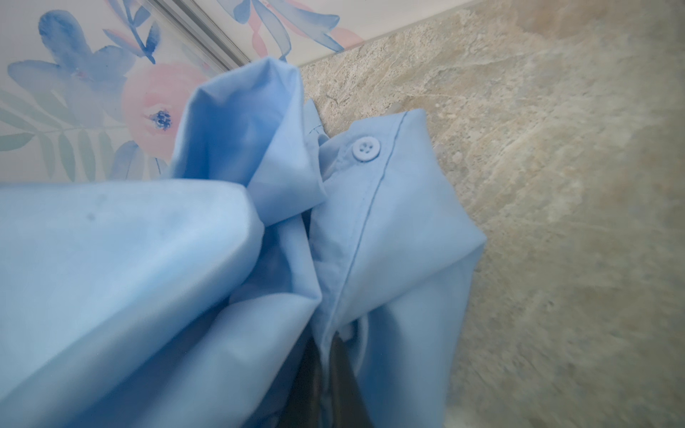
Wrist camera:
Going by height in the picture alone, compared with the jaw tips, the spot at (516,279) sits higher.
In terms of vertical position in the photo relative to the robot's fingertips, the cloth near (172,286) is further up.
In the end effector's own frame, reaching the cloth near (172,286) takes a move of 1 inch left, 2 inches up and 1 inch back.
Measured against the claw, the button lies right.
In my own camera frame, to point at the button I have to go up.
